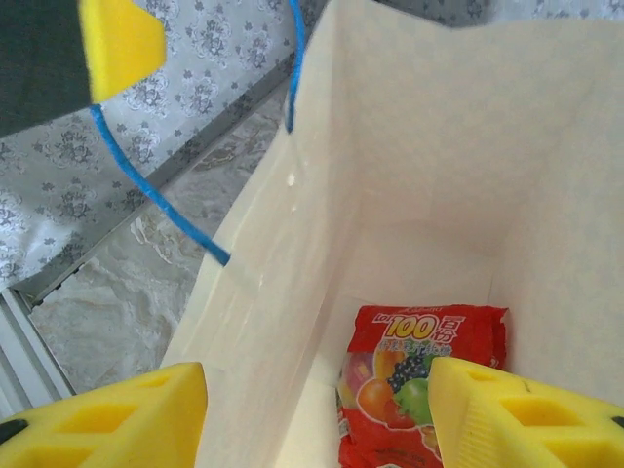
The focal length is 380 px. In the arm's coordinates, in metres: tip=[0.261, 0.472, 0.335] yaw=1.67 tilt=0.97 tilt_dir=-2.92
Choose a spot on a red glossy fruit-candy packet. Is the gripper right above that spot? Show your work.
Red glossy fruit-candy packet: pixel (384, 416)
Going straight down, the gripper lands at: (374, 428)
Offset right in the image ~ 0.009 m
Offset up in the image ~ 0.007 m
Image right, in the arm's axes = (cos(yaw), sin(yaw)) = (cos(1.67), sin(1.67)) = (-0.099, 0.995)
Image up, in the arm's axes = (-sin(yaw), cos(yaw)) = (-0.995, -0.099)
Move = offset right * image right + offset up * image up = 0.009 * (-0.099, 0.995) + 0.007 * (-0.995, -0.099) = (-0.008, 0.008) m
New position = tip + move = (0.261, 0.472) + (-0.008, 0.008) = (0.253, 0.480) m
Distance to move = sqrt((-0.008)**2 + 0.008**2) = 0.011 m
Lined up (within 0.02 m)? 0.011 < 0.02, so yes
